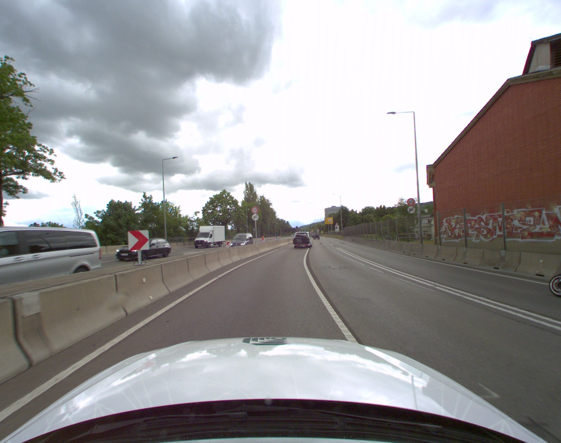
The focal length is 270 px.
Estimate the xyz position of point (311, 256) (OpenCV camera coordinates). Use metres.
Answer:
(2.08, 2.46, 19.01)

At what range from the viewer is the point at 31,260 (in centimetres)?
611

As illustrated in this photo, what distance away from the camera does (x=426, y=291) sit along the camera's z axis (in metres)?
7.62

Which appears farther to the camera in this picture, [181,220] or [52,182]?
[181,220]

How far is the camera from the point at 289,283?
28.0 ft

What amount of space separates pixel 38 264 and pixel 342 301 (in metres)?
7.52

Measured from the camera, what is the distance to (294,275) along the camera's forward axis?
406 inches

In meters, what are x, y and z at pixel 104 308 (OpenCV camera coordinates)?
(-3.09, 1.51, 4.46)

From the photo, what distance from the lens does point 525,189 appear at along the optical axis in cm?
1384

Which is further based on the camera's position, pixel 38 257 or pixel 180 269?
pixel 180 269

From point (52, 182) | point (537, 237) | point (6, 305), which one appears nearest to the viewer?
point (6, 305)

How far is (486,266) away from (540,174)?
15.1 ft

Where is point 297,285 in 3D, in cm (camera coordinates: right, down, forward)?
(49, 194, 821)

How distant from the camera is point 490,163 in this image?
15.8m

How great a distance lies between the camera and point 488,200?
16.0 m

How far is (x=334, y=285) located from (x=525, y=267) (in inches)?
335

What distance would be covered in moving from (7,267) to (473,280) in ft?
43.6

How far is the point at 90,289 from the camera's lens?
422 centimetres

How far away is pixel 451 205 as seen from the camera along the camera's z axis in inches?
748

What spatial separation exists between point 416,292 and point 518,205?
35.0 ft

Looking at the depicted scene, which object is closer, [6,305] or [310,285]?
[6,305]

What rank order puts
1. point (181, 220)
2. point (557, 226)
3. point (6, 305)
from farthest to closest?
point (181, 220), point (557, 226), point (6, 305)

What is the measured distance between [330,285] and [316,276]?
176 cm
